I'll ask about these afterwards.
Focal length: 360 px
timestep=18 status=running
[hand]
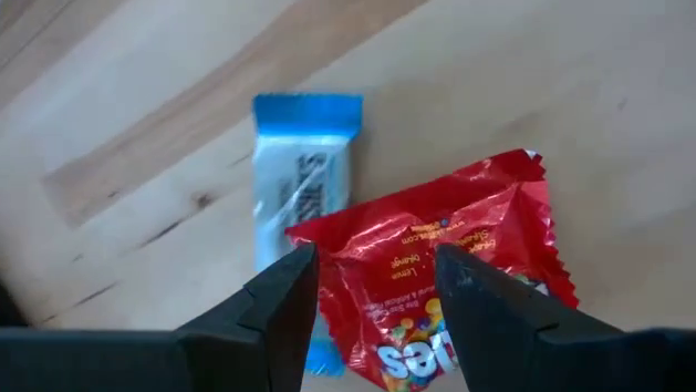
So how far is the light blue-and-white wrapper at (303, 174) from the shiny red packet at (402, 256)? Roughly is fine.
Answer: Roughly 4 centimetres
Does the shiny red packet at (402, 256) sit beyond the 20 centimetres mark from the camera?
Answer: No
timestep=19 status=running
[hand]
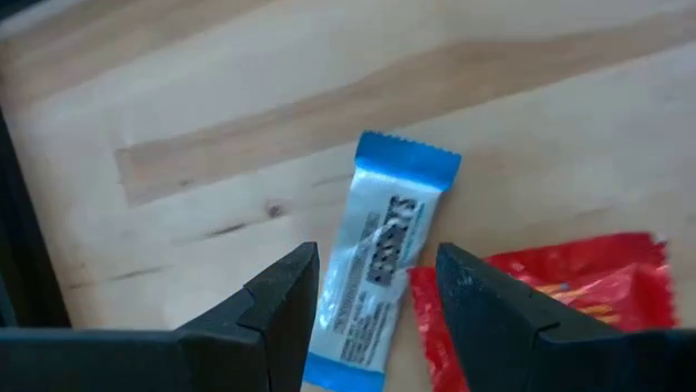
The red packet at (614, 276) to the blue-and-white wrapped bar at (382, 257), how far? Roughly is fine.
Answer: Roughly 8 centimetres
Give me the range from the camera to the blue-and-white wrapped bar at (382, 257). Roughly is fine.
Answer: Roughly 12 centimetres
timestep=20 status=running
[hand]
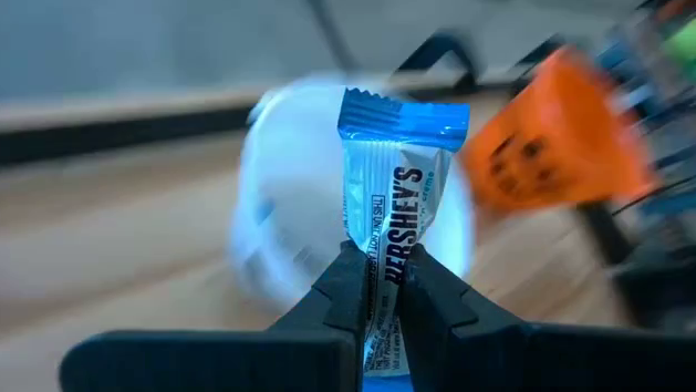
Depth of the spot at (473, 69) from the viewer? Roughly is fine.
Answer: Roughly 48 centimetres
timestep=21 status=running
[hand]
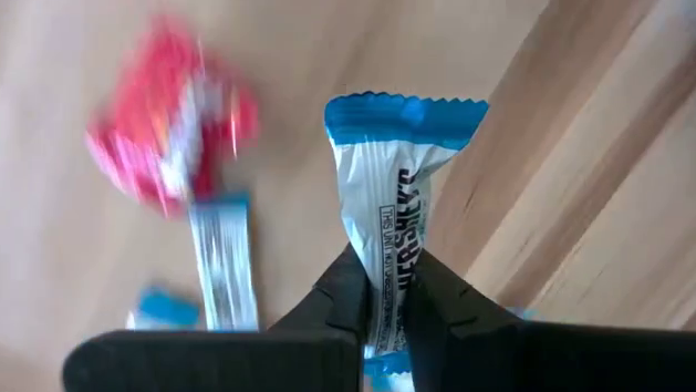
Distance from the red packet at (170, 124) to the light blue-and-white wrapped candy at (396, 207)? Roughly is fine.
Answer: Roughly 13 centimetres
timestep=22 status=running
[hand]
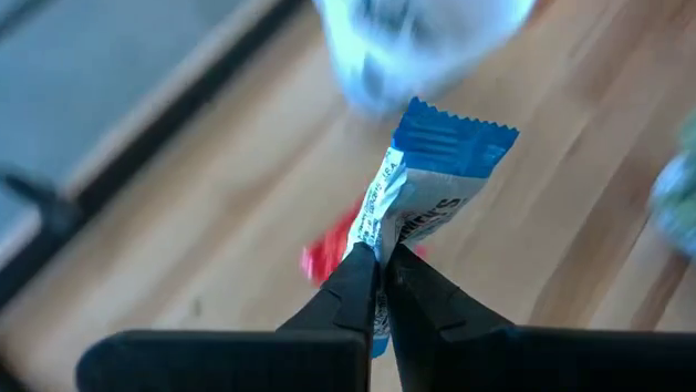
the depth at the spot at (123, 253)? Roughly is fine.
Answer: Roughly 29 centimetres
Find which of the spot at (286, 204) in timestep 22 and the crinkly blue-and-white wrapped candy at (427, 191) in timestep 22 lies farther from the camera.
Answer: The spot at (286, 204) in timestep 22
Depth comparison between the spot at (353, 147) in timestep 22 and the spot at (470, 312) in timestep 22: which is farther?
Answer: The spot at (353, 147) in timestep 22
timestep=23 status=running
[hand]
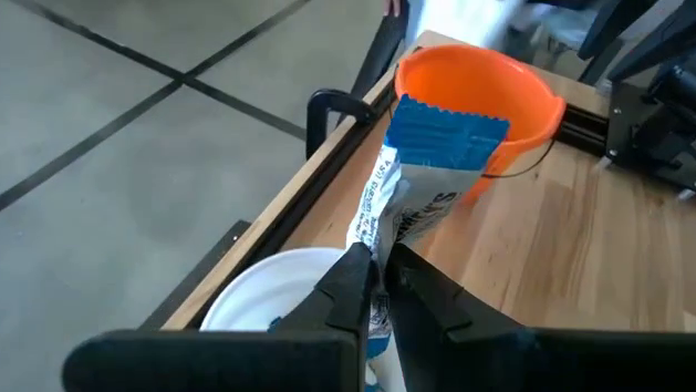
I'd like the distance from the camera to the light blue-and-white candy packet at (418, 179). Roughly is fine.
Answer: Roughly 9 centimetres
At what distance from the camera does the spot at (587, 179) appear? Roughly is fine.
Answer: Roughly 49 centimetres
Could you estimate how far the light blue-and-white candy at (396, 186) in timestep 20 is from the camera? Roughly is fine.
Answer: Roughly 9 centimetres
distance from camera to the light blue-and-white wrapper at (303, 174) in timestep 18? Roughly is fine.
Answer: Roughly 11 centimetres
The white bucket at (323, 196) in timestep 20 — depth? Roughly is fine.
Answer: Roughly 30 centimetres
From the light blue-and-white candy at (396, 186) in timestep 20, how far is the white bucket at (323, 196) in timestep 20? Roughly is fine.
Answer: Roughly 21 centimetres
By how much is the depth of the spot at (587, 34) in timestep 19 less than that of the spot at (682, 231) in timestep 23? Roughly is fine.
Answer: 33 centimetres
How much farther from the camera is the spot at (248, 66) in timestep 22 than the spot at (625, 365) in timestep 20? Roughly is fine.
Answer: 30 centimetres
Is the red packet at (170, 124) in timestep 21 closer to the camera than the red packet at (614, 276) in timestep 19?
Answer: No
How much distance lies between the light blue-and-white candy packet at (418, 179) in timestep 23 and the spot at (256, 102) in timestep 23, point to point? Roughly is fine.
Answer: Roughly 192 centimetres
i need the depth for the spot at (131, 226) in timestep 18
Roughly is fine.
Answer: Roughly 15 centimetres
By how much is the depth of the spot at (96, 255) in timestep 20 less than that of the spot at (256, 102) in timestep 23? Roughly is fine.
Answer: 165 centimetres
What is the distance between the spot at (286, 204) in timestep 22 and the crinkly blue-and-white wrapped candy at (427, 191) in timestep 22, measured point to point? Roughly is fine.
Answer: Roughly 23 centimetres
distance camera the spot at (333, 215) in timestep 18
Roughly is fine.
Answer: Roughly 11 centimetres
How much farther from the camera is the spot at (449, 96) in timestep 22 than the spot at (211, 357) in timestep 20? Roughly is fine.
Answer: 30 centimetres
